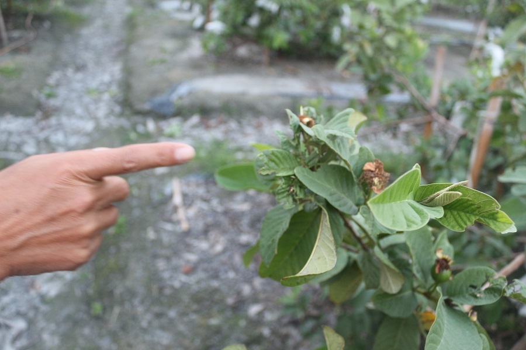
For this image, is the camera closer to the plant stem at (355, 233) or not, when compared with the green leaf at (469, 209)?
nope
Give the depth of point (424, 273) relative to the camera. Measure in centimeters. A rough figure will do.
It's 42 centimeters away.
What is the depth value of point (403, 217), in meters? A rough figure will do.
I'd estimate 0.32 meters.
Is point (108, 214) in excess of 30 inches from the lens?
nope
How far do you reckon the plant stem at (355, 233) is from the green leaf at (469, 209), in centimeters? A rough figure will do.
Around 12 centimeters.
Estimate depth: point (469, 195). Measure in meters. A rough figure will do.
It's 0.32 meters away.
